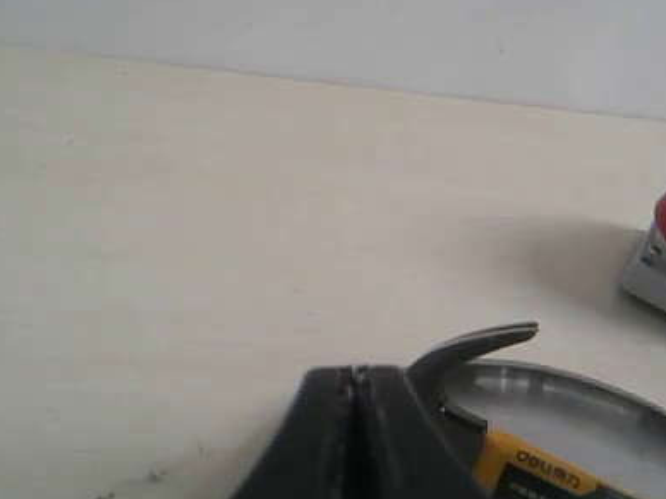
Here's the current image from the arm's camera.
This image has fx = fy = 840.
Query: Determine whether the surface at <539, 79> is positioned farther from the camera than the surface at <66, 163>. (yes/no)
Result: Yes
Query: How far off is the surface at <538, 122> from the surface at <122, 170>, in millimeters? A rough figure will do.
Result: They're about 323 millimetres apart.
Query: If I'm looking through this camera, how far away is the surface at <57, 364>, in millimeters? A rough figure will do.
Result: About 385 millimetres.
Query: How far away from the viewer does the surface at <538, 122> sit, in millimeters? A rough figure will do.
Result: Its depth is about 651 millimetres.
